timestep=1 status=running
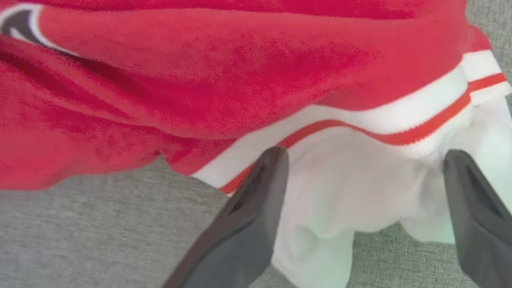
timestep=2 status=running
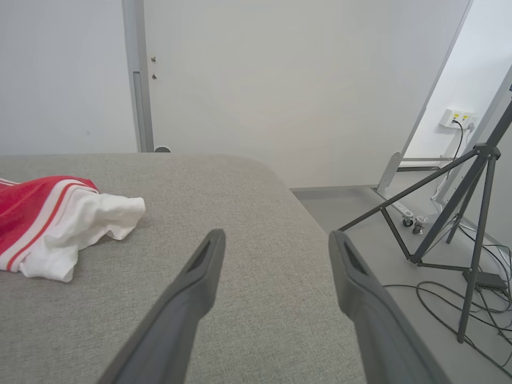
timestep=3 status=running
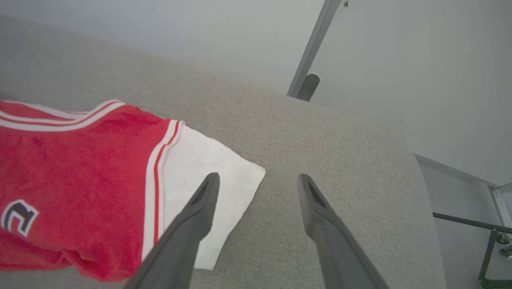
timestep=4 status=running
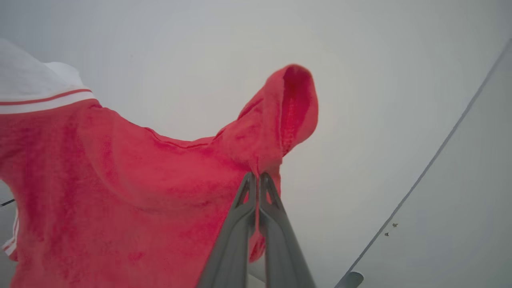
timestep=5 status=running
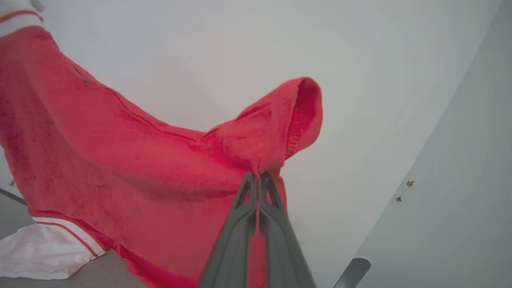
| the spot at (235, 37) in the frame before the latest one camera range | 15 inches |
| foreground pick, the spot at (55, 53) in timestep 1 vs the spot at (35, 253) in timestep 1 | the spot at (55, 53) in timestep 1 |
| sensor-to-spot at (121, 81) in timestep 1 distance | 5 inches |
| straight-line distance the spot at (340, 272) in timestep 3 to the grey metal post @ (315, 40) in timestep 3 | 20 inches |
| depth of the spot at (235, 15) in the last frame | 11 inches |
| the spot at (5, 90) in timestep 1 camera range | 5 inches |
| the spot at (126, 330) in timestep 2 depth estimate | 8 inches |
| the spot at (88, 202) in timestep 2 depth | 10 inches |
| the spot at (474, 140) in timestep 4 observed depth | 13 inches |
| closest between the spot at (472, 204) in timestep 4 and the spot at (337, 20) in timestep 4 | the spot at (337, 20) in timestep 4 |
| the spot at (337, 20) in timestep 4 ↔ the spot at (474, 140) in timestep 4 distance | 13 inches |
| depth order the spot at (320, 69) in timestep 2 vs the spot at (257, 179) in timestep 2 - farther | the spot at (320, 69) in timestep 2 |
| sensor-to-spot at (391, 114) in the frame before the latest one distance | 13 inches |
